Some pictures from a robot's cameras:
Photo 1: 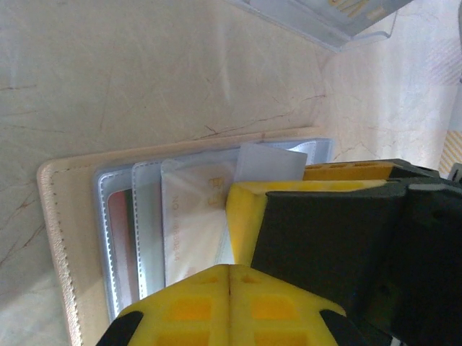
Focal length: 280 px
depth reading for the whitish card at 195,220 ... 4.9 inches
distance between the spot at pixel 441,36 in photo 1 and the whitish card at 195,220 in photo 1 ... 16.3 inches
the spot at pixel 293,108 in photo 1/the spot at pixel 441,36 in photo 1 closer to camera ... the spot at pixel 293,108 in photo 1
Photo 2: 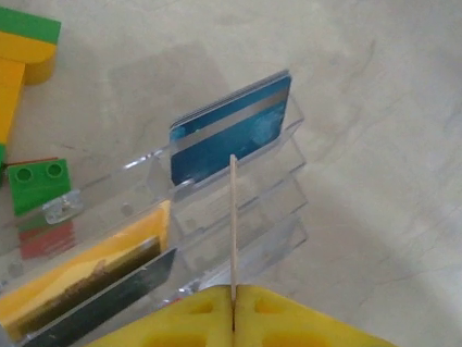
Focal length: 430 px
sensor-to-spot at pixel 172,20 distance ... 14.5 inches
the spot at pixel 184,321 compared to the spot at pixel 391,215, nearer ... the spot at pixel 184,321
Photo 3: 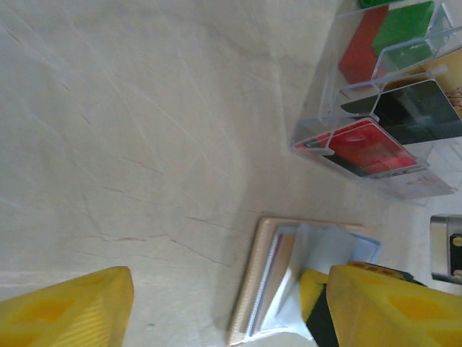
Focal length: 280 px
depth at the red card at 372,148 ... 7.8 inches
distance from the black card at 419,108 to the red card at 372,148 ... 1.4 inches
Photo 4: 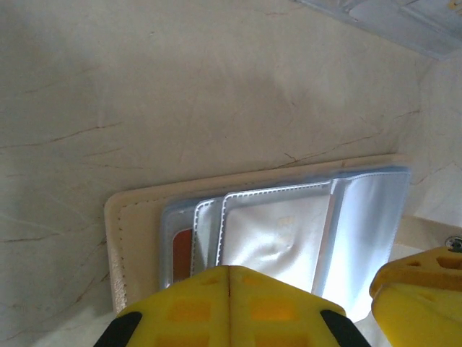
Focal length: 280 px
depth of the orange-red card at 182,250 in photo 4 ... 3.6 inches
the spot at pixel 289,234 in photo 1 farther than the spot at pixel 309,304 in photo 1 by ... 0.9 inches
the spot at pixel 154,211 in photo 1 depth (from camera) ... 4.4 inches
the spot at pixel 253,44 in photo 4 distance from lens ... 3.5 inches
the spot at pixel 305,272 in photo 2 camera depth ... 13.7 inches
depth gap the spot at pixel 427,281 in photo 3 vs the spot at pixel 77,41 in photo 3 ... 13.7 inches
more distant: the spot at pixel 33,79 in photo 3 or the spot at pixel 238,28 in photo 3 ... the spot at pixel 238,28 in photo 3
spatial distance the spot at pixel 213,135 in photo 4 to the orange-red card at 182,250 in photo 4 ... 1.5 inches
